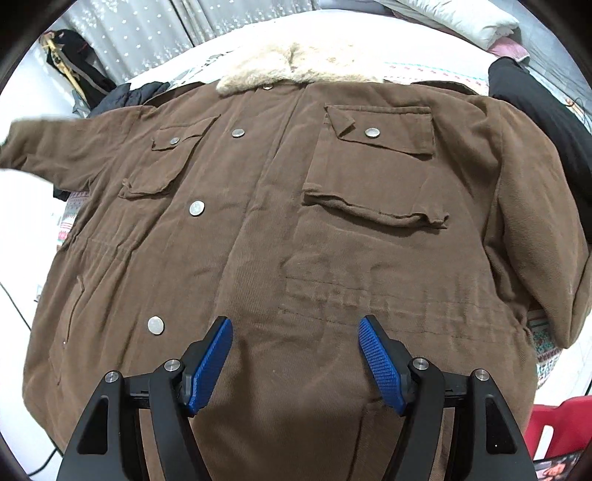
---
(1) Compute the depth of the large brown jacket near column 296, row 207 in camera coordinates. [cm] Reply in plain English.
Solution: 17.7 centimeters or so.
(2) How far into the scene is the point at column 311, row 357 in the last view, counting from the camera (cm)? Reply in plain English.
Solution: Its depth is about 13.0 centimeters.
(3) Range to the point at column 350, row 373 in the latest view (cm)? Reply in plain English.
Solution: It's 12.0 centimeters away.
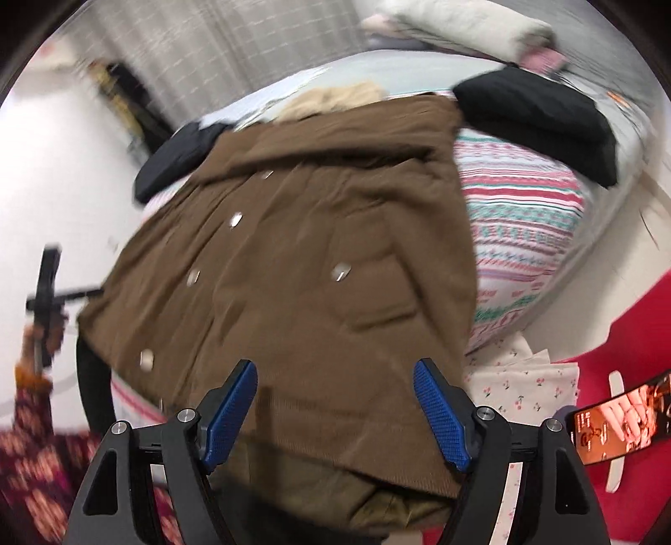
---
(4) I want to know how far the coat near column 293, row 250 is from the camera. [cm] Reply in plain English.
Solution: The coat near column 293, row 250 sits about 26.7 centimeters away.
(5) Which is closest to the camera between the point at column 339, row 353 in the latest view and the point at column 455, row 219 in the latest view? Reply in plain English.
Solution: That would be the point at column 339, row 353 in the latest view.
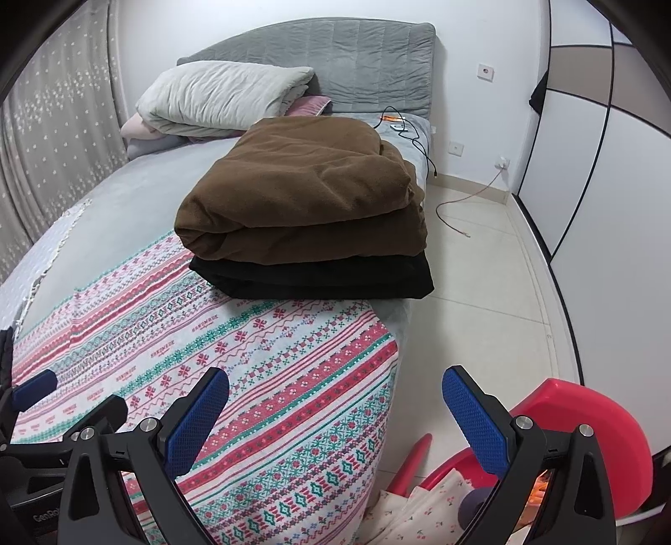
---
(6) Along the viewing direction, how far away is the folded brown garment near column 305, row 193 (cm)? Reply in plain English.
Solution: It's roughly 19.1 centimeters from the lens.
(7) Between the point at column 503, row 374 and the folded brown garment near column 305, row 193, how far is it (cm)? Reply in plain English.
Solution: Estimated: 80.2 centimeters.
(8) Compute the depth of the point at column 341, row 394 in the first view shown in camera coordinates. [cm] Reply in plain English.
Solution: The camera is 11.5 centimeters from the point at column 341, row 394 in the first view shown.
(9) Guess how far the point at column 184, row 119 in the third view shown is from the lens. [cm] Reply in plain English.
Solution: Roughly 84.8 centimeters.
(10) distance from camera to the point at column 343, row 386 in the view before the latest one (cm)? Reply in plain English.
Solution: Close to 17.3 centimeters.
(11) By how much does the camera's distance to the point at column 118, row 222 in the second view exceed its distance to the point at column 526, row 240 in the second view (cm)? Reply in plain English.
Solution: I'd say 98.7 centimeters.
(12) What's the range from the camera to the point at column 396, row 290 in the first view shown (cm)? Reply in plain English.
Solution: Approximately 14.1 centimeters.
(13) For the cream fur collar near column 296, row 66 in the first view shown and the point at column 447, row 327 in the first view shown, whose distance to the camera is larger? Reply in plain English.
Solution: That's the cream fur collar near column 296, row 66 in the first view shown.
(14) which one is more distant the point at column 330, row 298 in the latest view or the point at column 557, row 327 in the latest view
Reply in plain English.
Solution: the point at column 557, row 327 in the latest view
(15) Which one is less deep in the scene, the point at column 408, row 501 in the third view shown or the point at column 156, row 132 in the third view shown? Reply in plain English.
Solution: It's the point at column 408, row 501 in the third view shown.
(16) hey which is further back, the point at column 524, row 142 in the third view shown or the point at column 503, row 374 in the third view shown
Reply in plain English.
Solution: The point at column 524, row 142 in the third view shown, I'd say.
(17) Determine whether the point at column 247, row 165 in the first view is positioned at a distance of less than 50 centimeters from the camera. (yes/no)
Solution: yes
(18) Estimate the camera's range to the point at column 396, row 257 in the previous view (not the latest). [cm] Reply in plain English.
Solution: That's 22.8 centimeters.
